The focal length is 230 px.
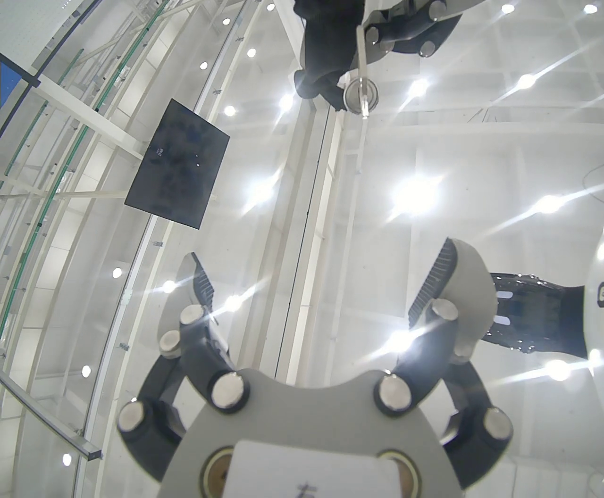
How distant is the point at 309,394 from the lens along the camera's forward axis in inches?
2.38

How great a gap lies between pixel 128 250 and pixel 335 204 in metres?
3.98

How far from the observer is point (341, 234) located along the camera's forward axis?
3799mm

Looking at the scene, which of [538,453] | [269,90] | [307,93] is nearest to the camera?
[307,93]

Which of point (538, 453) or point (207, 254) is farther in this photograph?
point (207, 254)

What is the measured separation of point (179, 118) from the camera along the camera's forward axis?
2.79 m

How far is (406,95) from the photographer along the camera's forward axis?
11.739 feet

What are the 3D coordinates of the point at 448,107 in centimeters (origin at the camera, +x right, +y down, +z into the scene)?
(202.6, -189.2, 330.0)

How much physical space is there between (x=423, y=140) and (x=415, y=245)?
160.0 centimetres

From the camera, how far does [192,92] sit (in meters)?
4.58

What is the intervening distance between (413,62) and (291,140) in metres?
2.29

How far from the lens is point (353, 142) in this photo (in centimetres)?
390.5

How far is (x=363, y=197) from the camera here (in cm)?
371.4

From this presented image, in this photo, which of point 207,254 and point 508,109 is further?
point 207,254

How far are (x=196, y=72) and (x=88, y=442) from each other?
6.87m

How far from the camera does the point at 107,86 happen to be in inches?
147.25

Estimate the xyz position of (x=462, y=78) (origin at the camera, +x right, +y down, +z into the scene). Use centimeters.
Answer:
(221.8, -230.4, 324.7)
